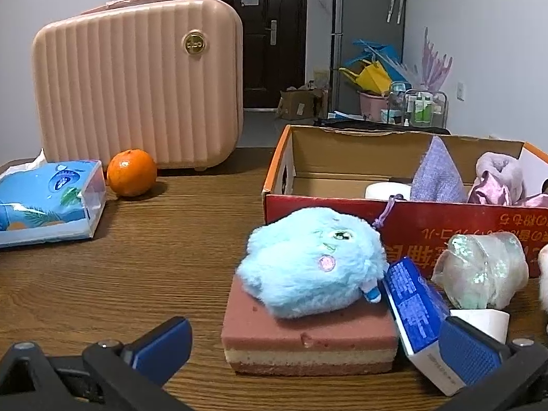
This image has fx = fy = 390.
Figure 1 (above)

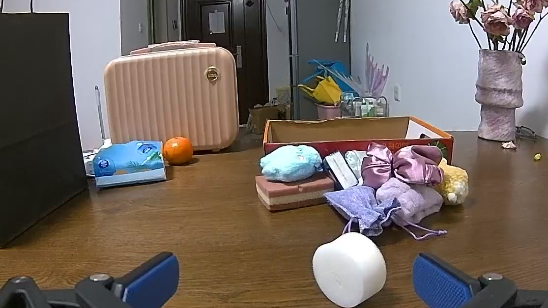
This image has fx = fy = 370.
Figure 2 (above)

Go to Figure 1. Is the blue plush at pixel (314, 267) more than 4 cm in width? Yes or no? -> yes
